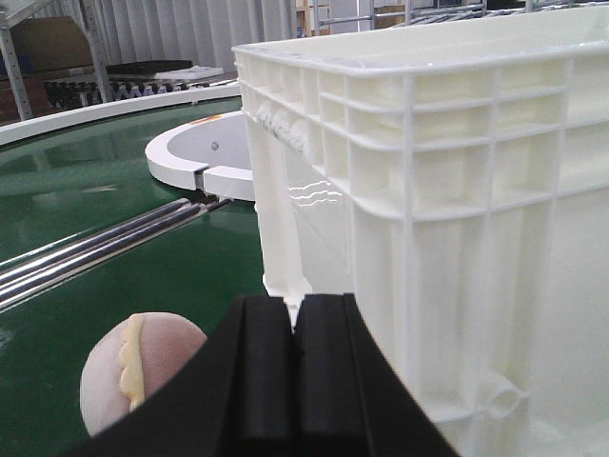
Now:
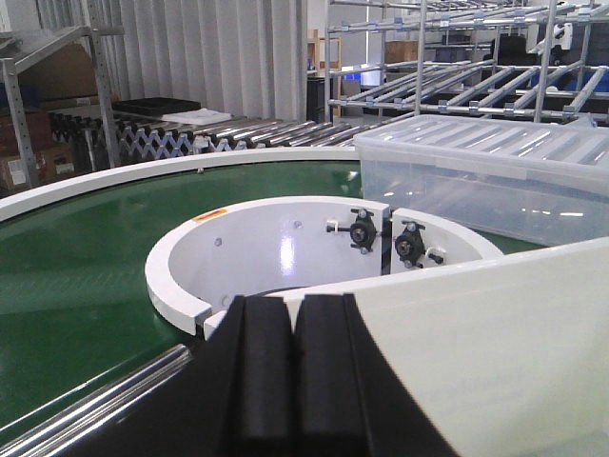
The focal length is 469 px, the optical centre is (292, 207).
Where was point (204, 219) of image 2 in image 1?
[199, 122]
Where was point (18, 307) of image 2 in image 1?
[27, 189]
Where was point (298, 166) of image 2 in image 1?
hidden
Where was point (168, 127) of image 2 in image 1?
[162, 82]
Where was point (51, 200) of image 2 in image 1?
[52, 128]
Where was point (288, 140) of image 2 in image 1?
hidden
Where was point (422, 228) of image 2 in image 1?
hidden
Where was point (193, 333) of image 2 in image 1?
[194, 188]
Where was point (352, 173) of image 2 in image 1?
hidden
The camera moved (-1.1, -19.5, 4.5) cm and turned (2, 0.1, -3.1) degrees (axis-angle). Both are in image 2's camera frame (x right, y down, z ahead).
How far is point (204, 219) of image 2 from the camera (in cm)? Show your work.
Match in image 1: (199, 122)
Lens distortion: small
Without the rotation = (199, 122) rotated by (-2, -0.1, 3.1) degrees = (203, 134)
Shift in y = 134 - 219 = -85 px
Pixels from centre = 134 - 207 = -73 px
Depth = (focal length · move down - pixels from centre · move ahead) / shift = (469 · (-19.5) - (-73) · 4.5) / (-85) = (-9145.5 - (-328.5)) / (-85) = -8817 / (-85) = 103.7 cm
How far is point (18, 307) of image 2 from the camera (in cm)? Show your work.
Match in image 1: (27, 189)
Lens distortion: small
Without the rotation = (27, 189) rotated by (-2, -0.1, 3.1) degrees = (27, 191)
Shift in y = 191 - 307 = -116 px
Pixels from centre = 191 - 207 = -16 px
Depth = (focal length · move down - pixels from centre · move ahead) / shift = (469 · (-19.5) - (-16) · 4.5) / (-116) = (-9145.5 - (-72)) / (-116) = -9073.5 / (-116) = 78.2 cm
